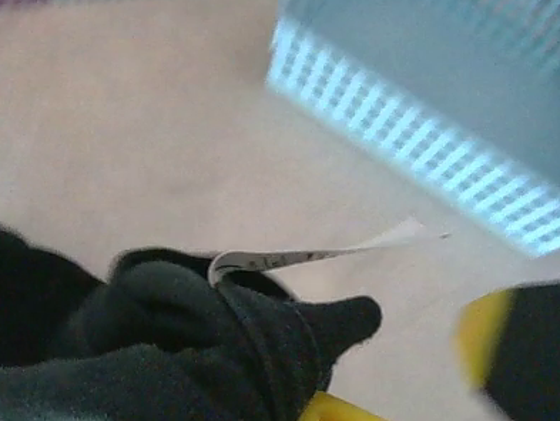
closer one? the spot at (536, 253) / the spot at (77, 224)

the spot at (77, 224)

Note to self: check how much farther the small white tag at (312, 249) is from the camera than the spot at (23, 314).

0.079 m

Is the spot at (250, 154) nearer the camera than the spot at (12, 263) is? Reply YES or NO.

NO

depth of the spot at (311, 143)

0.453 m

